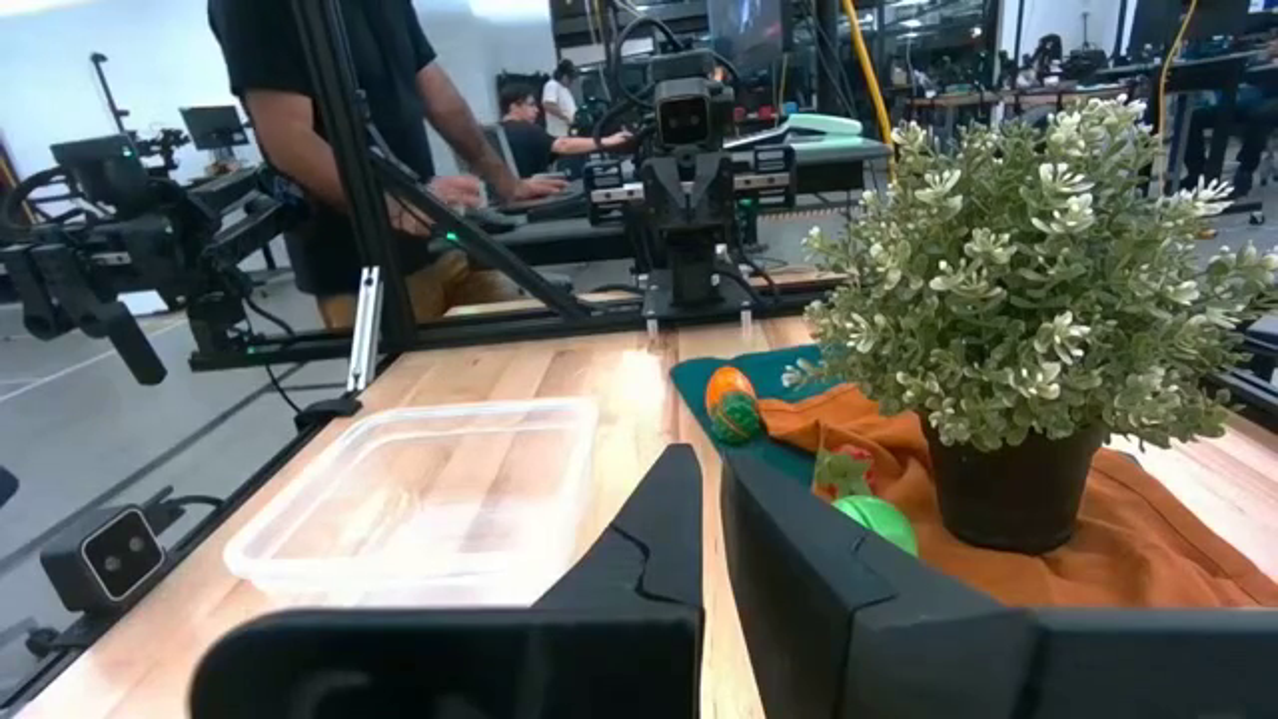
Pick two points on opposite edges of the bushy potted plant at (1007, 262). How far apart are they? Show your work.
Physical size ≈ 17.3 cm
Edges: (897, 131), (1161, 444)
Apparent size = √((1161 - 897)² + (444 - 131)²) = 409 px
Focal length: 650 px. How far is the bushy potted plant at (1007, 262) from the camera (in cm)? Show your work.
Depth = focal length · physical size / apparent size = 650 · 17.3 / 409 = 27.5 cm
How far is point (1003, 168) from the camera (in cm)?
26.8
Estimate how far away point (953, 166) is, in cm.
28.9
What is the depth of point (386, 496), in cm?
45.7
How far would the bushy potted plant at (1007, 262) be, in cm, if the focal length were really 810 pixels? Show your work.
Depth = focal length · physical size / apparent size = 810 · 17.3 / 409 = 34.3 cm
